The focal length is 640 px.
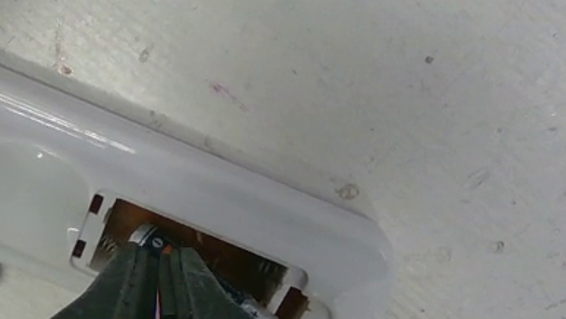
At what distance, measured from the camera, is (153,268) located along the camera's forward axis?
0.138 metres

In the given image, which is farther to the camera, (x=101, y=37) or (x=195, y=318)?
(x=101, y=37)

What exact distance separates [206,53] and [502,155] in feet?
0.262

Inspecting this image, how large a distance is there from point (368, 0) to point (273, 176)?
1.97 inches

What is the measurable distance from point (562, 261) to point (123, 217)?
0.389 feet

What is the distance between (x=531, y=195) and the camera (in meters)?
0.179

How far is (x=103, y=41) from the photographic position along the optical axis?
15.7 cm

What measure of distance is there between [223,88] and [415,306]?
0.083m

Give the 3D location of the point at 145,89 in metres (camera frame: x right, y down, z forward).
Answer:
(-0.036, -0.018, 0.162)

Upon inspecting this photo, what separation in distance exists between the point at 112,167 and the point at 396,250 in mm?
82

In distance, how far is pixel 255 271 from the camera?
162 millimetres

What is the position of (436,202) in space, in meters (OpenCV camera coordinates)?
(0.039, 0.012, 0.178)

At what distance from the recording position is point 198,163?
157 millimetres

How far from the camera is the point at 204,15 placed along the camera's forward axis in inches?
6.18

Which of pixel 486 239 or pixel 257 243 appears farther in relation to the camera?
pixel 486 239

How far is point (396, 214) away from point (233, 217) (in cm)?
4.8

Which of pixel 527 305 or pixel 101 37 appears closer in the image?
pixel 101 37

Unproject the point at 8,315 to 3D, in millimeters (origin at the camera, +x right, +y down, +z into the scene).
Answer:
(-84, 48, 183)

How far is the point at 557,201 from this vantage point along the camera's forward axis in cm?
18.0

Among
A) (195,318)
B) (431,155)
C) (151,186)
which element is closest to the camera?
(195,318)

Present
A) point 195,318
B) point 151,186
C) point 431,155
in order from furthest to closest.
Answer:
point 431,155 > point 151,186 > point 195,318

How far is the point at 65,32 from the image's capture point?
0.156 m

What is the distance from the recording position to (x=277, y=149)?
0.558 feet
